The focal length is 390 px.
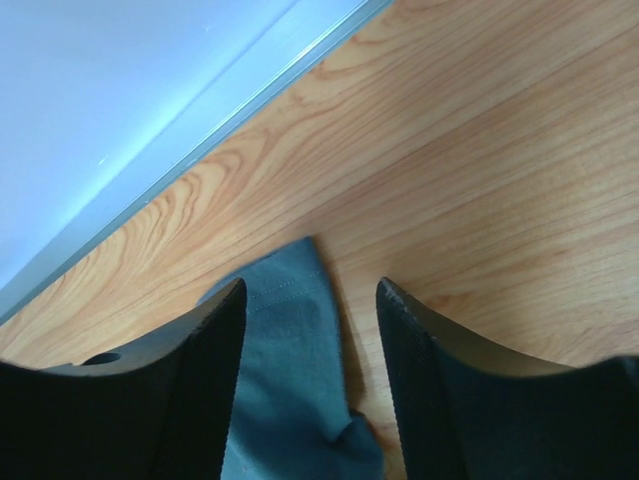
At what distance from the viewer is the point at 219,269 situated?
0.194 metres

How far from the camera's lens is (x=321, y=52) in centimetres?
15.2

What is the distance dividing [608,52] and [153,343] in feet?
0.461

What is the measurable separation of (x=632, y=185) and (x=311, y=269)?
110mm

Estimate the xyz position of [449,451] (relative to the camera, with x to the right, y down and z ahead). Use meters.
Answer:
(0.026, 0.041, 0.073)

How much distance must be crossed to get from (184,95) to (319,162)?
87 mm

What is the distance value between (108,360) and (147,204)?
15.7cm

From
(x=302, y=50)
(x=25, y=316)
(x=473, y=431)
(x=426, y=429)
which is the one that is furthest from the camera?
(x=25, y=316)

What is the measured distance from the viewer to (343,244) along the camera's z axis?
0.157 m

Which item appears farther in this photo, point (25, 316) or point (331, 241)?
point (25, 316)

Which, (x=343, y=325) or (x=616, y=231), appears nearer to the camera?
(x=616, y=231)

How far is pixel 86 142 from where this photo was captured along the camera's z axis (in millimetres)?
197

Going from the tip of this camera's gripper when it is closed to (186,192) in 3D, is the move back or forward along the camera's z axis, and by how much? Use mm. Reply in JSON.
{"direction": "forward", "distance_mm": 49}

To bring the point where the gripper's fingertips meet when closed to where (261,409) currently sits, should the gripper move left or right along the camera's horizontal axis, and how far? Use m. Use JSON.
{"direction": "left", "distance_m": 0.022}

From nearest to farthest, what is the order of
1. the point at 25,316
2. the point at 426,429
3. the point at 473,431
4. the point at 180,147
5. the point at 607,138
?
the point at 473,431, the point at 426,429, the point at 607,138, the point at 180,147, the point at 25,316

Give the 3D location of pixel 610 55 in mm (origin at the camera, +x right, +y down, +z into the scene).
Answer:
(82, -50, 106)

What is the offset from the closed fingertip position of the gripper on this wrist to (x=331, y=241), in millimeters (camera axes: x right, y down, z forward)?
(8, -19, 10)

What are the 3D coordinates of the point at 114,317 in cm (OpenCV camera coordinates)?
(-13.1, 5.2, 25.0)

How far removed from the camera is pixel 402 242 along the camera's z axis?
0.144m

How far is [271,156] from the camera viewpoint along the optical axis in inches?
6.61

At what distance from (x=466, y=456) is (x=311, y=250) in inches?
4.09

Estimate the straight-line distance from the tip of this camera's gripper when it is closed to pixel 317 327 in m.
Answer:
0.021

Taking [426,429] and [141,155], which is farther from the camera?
[141,155]

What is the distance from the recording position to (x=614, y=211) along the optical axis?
0.362ft

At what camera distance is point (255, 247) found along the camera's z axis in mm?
181

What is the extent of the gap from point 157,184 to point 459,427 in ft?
0.647

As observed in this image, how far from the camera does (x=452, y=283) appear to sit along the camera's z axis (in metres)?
0.137
